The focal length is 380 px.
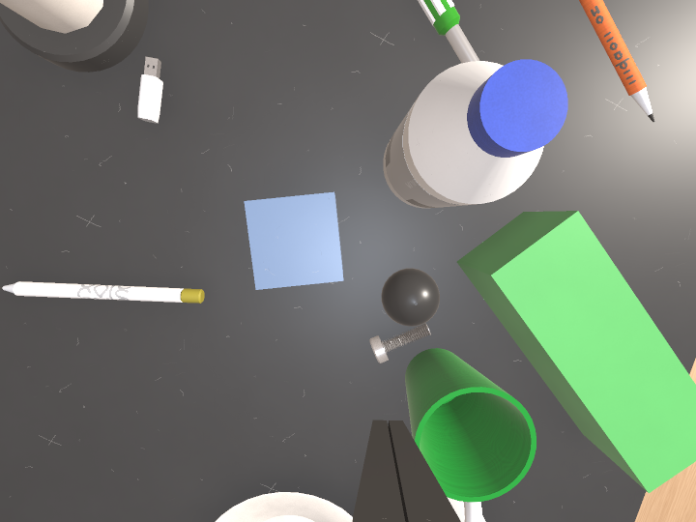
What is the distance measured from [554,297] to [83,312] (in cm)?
31.9

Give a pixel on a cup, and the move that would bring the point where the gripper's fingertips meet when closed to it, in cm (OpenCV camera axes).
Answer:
(467, 427), offset (6.5, 4.4, 10.6)

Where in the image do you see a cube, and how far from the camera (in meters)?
[294, 241], 0.222 meters

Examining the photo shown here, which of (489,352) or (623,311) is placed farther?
(489,352)

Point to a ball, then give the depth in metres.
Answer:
[410,297], 0.241 metres

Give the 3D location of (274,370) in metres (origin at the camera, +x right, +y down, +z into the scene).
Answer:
(-0.056, 0.083, 0.285)

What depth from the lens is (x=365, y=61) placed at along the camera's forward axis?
0.854ft

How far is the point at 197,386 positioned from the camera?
0.286 metres

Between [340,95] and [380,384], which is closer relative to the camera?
[340,95]

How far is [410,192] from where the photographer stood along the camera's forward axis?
0.220 metres

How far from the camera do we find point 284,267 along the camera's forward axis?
0.223 m

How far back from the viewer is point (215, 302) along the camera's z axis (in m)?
0.278

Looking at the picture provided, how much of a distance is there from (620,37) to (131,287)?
1.232 ft

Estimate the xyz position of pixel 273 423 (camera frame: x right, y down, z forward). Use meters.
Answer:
(-0.058, 0.125, 0.290)

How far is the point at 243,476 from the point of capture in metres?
0.295

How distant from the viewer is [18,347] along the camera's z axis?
279 mm

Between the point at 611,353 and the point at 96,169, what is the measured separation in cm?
35.5

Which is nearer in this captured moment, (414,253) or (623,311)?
(623,311)

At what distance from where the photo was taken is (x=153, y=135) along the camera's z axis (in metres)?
0.263

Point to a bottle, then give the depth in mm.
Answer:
(475, 133), 137 mm

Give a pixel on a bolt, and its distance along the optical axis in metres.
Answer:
(396, 341), 0.272 metres

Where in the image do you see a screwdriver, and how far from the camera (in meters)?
[449, 26], 0.245 meters
